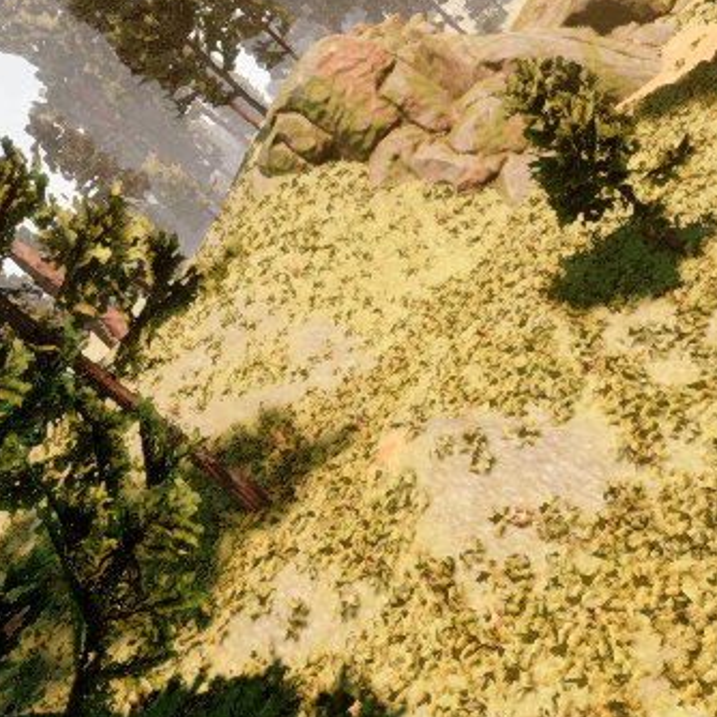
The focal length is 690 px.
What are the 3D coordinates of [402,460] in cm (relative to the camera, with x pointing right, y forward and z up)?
(103, 1609, -237)

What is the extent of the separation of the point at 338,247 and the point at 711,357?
17355mm

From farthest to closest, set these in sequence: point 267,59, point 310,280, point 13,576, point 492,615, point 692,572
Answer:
point 267,59 → point 310,280 → point 492,615 → point 692,572 → point 13,576

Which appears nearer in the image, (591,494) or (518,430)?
(591,494)

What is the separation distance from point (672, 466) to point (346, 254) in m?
17.9

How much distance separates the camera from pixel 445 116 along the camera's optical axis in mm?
29424

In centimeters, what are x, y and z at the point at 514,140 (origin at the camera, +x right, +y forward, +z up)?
(651, 2852, 912)

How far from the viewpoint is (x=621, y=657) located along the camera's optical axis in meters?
10.4

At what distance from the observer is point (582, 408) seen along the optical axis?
51.2ft

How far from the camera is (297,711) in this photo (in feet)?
43.3

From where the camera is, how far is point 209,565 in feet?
60.3

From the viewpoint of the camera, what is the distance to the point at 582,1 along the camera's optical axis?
34.4 m

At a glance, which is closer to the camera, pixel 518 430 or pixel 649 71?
pixel 518 430

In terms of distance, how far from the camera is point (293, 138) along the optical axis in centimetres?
3087

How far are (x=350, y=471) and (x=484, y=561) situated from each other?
4.81 meters

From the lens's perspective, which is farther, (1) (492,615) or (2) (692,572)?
(1) (492,615)

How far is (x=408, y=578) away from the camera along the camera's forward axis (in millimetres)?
14051

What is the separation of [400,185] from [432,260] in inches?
163

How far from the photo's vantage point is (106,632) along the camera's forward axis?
22.3 feet

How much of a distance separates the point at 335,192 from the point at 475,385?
1503 cm

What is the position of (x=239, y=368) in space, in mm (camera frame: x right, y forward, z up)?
(-4834, 27961, -371)

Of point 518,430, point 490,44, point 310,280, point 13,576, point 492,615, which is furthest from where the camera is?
point 490,44

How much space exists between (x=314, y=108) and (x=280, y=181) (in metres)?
3.73
